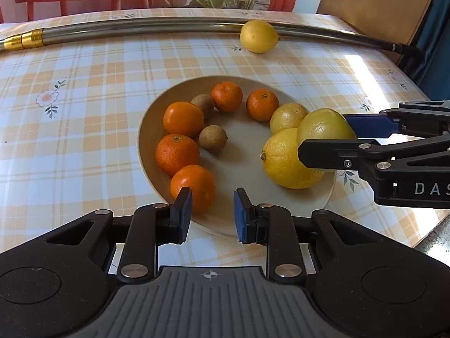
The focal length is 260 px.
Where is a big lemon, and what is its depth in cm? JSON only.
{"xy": [286, 161], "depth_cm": 20.5}
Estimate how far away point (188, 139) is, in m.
0.22
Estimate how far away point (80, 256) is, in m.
0.06
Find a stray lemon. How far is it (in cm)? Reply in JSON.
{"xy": [259, 36], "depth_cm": 36.6}
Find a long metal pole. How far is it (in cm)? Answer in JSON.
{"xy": [146, 27], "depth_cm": 37.9}
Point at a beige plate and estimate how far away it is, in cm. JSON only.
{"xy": [146, 140], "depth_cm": 22.5}
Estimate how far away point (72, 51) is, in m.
0.34
